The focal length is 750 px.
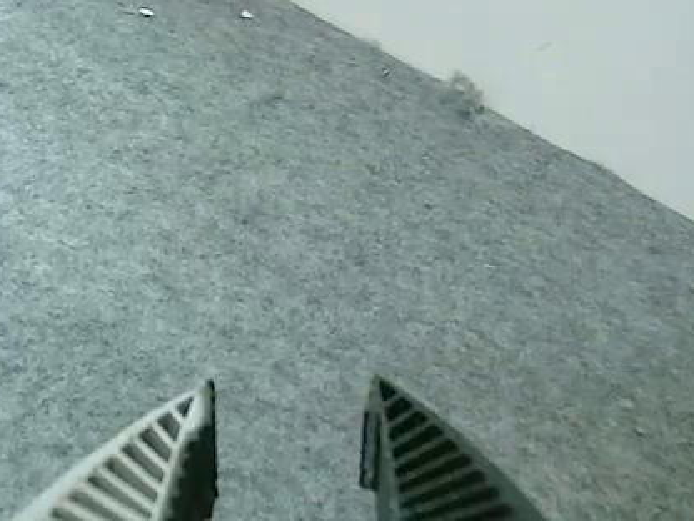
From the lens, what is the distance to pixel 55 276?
0.973 feet

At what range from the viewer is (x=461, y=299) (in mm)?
348

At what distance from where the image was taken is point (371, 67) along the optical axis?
481 mm

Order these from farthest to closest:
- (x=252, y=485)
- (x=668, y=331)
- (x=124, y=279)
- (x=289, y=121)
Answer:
(x=289, y=121), (x=668, y=331), (x=124, y=279), (x=252, y=485)

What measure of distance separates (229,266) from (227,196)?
0.156 feet

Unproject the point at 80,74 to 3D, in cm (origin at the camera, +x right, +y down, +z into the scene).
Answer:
(-14.2, -9.9, 39.8)

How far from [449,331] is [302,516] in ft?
0.38

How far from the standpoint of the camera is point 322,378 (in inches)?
11.64

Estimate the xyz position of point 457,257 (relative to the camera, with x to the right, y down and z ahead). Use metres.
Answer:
(0.054, -0.001, 0.369)

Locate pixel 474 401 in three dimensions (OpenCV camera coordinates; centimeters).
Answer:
(5.2, 5.7, 30.7)

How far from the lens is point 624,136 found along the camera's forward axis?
451mm

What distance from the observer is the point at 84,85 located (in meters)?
0.39

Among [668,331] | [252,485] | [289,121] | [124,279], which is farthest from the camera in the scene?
[289,121]

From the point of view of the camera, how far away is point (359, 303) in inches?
13.00

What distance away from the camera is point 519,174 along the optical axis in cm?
43.7

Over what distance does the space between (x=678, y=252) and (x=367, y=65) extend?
0.21 metres

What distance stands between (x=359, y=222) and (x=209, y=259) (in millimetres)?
82

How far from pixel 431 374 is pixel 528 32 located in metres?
0.24

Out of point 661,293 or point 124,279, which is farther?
point 661,293

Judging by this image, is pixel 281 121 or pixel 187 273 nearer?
pixel 187 273

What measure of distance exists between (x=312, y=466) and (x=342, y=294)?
0.09 meters

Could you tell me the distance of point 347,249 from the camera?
354 millimetres

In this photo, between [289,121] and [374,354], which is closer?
[374,354]
